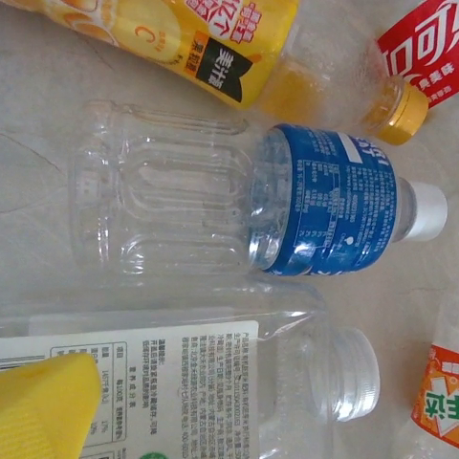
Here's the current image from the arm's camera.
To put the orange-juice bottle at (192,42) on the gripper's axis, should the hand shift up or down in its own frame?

up

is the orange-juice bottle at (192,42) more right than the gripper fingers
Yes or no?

No

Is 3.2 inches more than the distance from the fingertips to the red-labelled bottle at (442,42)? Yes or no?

No

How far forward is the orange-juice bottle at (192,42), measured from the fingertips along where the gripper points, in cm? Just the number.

9.2

